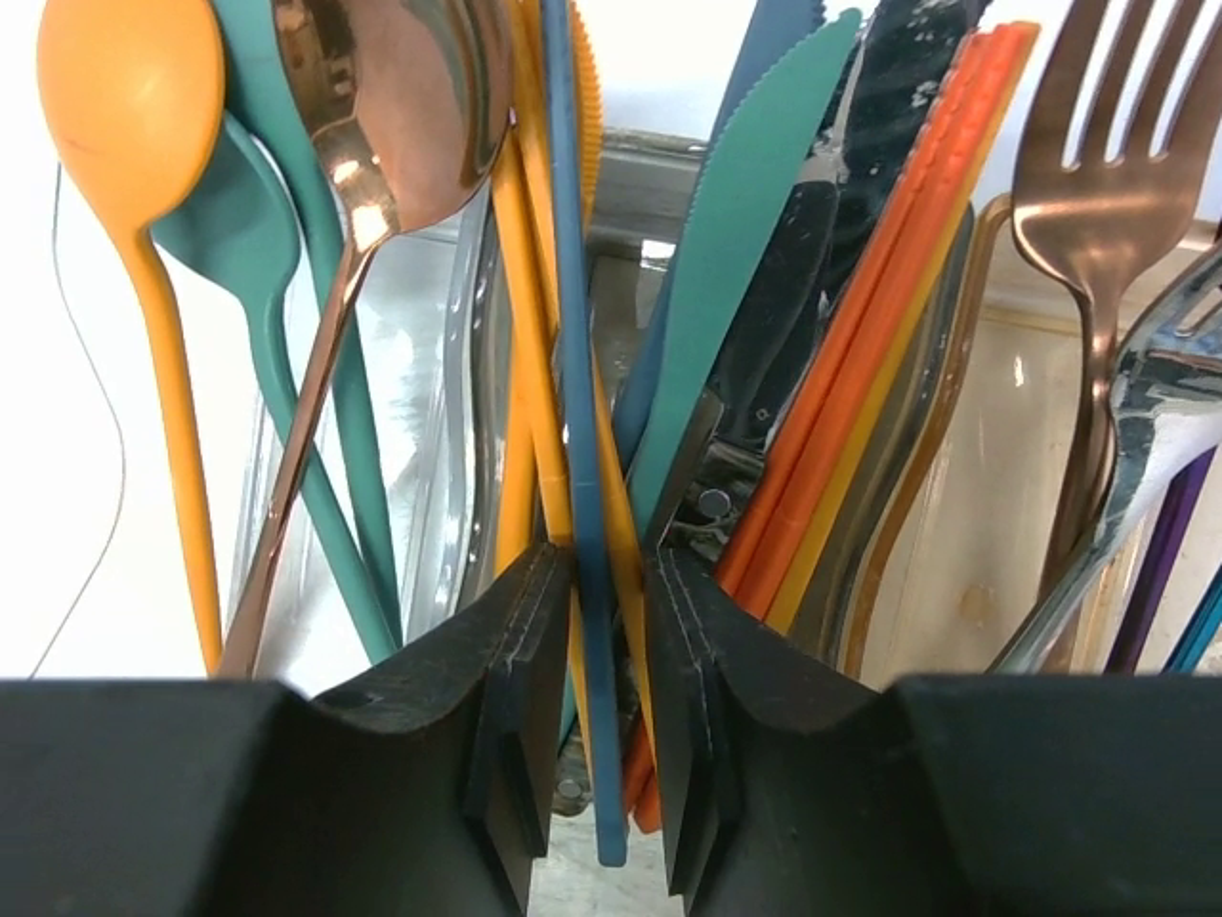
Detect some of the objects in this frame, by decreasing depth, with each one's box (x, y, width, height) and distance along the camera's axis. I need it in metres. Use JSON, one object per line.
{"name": "clear plastic tray", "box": [235, 134, 987, 558], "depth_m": 0.188}
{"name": "blue stick", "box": [1163, 567, 59, 107], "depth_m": 0.147}
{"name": "purple stick", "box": [1106, 449, 108, 225], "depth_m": 0.145}
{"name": "blue stick", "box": [542, 0, 84, 865], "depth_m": 0.142}
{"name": "teal plastic spoon", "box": [153, 113, 244, 552], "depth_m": 0.140}
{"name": "teal plastic spoon", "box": [214, 0, 189, 644], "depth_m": 0.121}
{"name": "orange plastic spoon", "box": [36, 0, 187, 672], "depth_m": 0.119}
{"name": "teal plastic knife", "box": [630, 10, 231, 525], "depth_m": 0.118}
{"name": "silver fork", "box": [989, 243, 233, 429], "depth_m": 0.115}
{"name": "copper fork", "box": [1012, 0, 210, 598], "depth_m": 0.114}
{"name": "copper spoon", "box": [218, 0, 292, 676], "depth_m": 0.105}

